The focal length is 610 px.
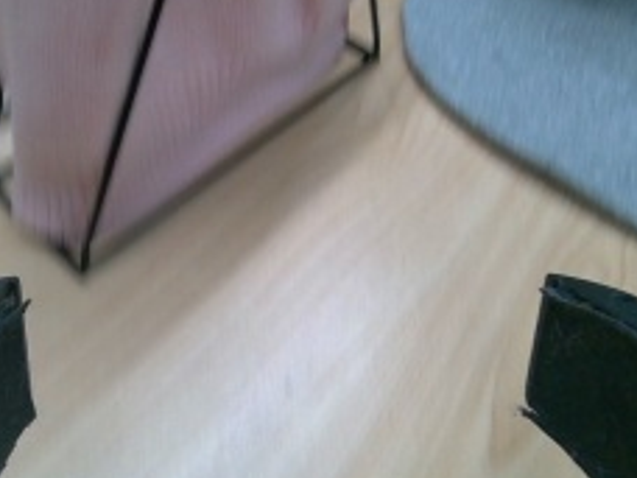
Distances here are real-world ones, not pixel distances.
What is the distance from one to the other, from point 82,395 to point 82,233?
0.06 metres

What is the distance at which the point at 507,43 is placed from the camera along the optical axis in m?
0.34

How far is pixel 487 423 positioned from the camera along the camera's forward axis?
0.21 metres

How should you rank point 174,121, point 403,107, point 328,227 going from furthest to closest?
point 403,107
point 328,227
point 174,121

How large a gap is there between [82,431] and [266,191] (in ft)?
0.40

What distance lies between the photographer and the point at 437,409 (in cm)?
21.0

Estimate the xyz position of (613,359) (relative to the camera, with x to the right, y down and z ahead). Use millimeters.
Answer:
(38, 16, 86)

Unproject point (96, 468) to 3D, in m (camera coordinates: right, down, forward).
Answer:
(-0.068, 0.071, 0.176)

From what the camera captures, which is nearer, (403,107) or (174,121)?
(174,121)

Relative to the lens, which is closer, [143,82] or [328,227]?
[143,82]

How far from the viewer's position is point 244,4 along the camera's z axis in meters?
0.22

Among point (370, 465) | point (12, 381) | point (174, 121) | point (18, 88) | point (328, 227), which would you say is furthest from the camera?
point (328, 227)

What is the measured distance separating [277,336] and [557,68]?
0.22 meters

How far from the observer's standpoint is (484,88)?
0.31 m

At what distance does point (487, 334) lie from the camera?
9.13 inches

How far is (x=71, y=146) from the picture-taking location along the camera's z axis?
7.24 inches

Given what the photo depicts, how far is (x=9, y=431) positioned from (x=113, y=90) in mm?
119

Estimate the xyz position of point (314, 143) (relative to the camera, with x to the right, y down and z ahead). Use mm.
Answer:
(-3, -42, 278)

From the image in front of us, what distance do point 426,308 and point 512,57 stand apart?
166 millimetres

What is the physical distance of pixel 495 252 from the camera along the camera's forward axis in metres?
0.26

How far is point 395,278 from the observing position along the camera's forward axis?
24.0cm

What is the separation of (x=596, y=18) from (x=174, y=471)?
33.4 centimetres

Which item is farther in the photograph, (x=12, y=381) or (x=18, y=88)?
(x=18, y=88)
